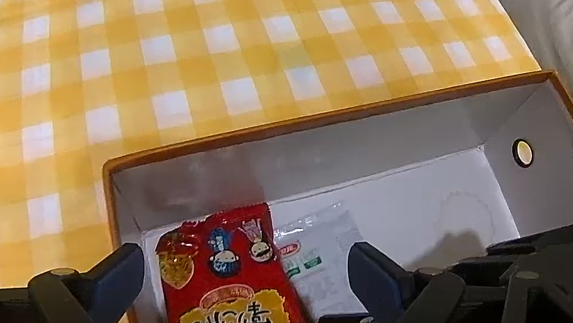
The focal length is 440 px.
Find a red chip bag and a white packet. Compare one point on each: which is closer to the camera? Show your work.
Red chip bag: pixel (235, 318), depth ≈ 24.8 cm
White packet: pixel (314, 245), depth ≈ 30.1 cm
Comparison: 24.8 < 30.1
Closer: red chip bag
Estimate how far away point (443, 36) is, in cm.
41.2
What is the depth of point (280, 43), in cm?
39.1
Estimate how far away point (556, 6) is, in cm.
51.9
